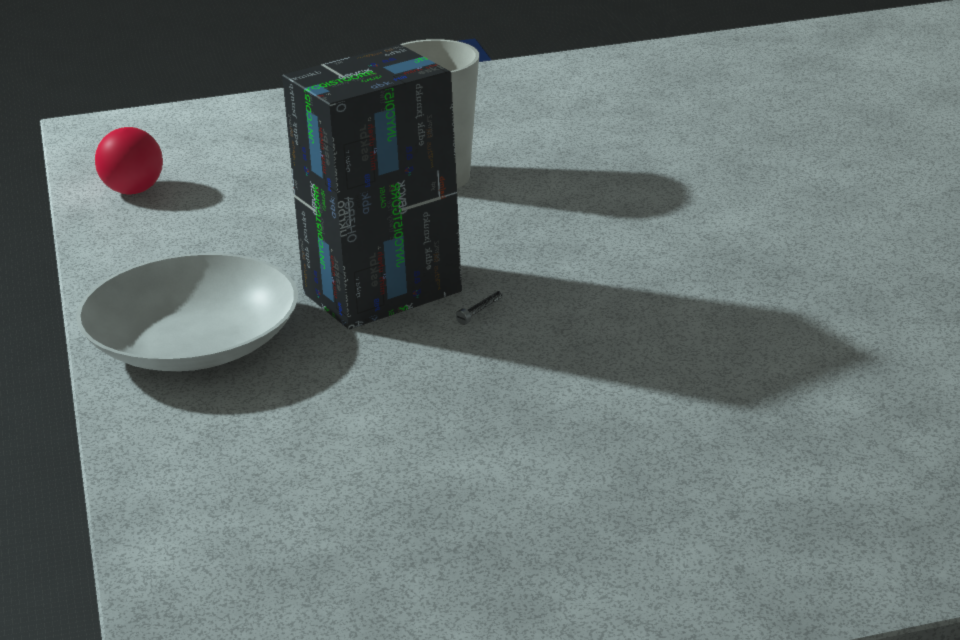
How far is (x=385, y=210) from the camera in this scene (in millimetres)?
1277

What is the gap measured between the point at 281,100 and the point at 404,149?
45.9cm

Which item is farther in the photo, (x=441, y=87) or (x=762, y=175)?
(x=762, y=175)

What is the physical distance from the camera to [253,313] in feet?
4.313

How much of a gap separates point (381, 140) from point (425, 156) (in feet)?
0.134

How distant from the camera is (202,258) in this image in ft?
4.415

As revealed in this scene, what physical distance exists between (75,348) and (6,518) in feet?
3.744

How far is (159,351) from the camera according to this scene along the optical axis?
4.189 feet

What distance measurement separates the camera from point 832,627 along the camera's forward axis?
98.8 centimetres

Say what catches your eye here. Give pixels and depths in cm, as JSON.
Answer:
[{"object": "bolt", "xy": [467, 313], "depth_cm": 129.7}, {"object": "box", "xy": [374, 183], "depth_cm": 126.2}]

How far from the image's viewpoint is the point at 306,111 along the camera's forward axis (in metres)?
1.250

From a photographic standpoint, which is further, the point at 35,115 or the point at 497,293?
the point at 35,115

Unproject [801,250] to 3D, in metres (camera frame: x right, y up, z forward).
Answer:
(0.248, 0.054, 1.384)

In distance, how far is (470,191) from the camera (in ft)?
4.926

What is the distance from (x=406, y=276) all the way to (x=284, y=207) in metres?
0.217

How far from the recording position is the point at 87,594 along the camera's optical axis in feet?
7.249

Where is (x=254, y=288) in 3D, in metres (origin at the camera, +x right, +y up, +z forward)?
(-0.167, 0.023, 1.329)

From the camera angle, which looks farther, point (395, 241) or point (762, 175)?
point (762, 175)
